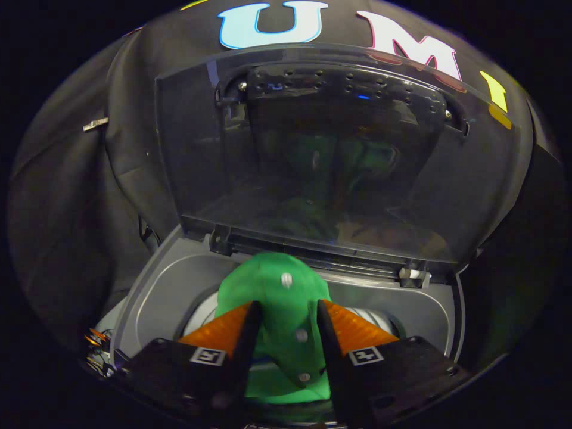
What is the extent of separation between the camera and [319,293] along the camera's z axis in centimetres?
13.9

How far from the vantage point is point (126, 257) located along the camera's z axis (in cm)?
70.9

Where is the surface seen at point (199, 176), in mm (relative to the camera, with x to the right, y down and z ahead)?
(-90, -46, 186)

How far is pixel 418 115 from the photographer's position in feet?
0.336

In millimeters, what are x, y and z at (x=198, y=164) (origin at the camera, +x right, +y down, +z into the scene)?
(-88, -59, 177)

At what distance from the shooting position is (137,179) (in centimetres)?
60.9

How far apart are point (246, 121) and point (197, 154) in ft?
0.212

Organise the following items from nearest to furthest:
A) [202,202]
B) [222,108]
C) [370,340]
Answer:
[370,340]
[222,108]
[202,202]

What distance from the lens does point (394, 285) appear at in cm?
16.4

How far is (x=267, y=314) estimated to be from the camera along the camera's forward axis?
124 mm

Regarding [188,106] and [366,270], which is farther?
[366,270]

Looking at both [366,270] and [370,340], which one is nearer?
[370,340]

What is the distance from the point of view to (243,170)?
174 mm

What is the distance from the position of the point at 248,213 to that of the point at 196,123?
11.9 cm

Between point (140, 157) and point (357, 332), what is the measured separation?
0.839 m

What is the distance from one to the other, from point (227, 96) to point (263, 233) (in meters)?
0.166

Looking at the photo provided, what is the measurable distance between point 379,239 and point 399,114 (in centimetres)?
14.4

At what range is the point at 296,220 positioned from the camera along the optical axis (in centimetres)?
20.1

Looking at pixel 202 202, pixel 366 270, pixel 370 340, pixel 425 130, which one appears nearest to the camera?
pixel 370 340

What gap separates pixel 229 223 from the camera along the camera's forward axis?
0.722 feet

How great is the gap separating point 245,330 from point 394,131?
184mm

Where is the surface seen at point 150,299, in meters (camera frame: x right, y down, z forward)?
(-0.142, 0.098, 0.147)

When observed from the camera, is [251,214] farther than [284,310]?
Yes
